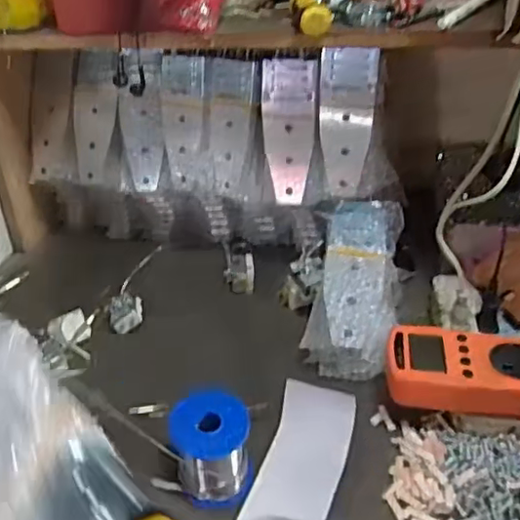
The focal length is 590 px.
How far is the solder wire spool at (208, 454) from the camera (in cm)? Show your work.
Edge pixels: (208, 389), (208, 505)
Physical span ≈ 9.5 cm
Span in the image = 505 - 389 = 116 px
Distance = focal length × physical span / span in the image = 590 × 9.5 / 116 = 48.3 cm
